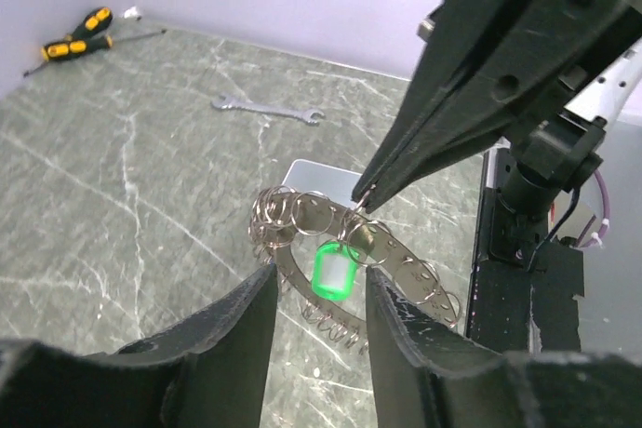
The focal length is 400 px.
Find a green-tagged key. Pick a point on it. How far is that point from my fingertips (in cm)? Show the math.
Where the fingertips would meet: at (321, 273), depth ≈ 14.9 cm
Green-tagged key: at (331, 279), depth ≈ 20.8 cm
Forward = object depth − fingertip depth = 20.8 − 14.9 = 5.9 cm
Right of the fingertips ≈ 0.3 cm
Down from the fingertips ≈ 1.0 cm
Distance = √(forward² + right² + down²) = √(5.9² + 0.3² + 1.0²) = 6.0 cm
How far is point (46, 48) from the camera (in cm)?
63.1
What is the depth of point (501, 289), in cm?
45.0
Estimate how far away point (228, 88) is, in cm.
64.2
